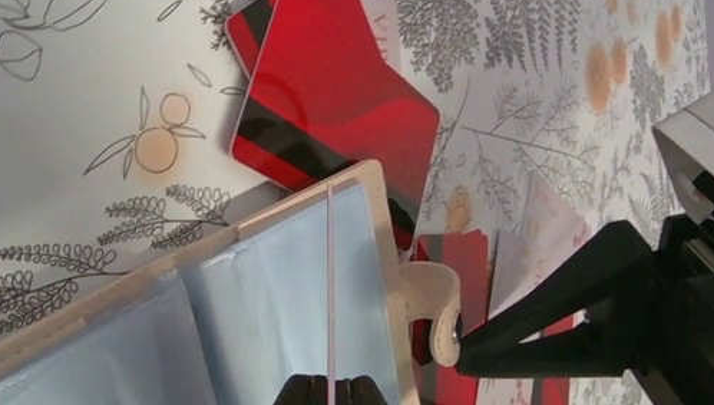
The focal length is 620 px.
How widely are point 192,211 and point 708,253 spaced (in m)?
0.180

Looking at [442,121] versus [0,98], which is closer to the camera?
[0,98]

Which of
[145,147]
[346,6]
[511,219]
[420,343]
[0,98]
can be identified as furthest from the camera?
[511,219]

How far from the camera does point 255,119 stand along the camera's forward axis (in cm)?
16.1

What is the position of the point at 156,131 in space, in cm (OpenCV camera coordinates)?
(-4.7, -1.7, 14.2)

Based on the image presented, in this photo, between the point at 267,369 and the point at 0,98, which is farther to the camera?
the point at 267,369

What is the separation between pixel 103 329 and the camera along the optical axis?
0.124 meters

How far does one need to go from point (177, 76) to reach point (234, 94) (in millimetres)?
18

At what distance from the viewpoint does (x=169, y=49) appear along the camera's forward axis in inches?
5.68

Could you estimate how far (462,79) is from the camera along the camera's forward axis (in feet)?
0.818

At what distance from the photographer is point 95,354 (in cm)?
12.1

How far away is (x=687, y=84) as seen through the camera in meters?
0.534

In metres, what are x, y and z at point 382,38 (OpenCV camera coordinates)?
(0.008, -0.054, 0.204)

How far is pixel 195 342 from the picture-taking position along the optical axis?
14.3cm

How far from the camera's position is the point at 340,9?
186mm

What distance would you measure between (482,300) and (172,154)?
16.3 centimetres

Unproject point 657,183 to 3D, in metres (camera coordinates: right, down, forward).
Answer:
(0.221, -0.015, 0.469)

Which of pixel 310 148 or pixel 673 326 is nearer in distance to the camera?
pixel 310 148

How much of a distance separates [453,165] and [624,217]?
0.706 feet

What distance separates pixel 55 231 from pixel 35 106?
0.084ft

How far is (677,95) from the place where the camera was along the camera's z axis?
20.18 inches

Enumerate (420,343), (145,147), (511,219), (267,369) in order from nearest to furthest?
(145,147)
(267,369)
(420,343)
(511,219)

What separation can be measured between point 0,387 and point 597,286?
0.603 ft
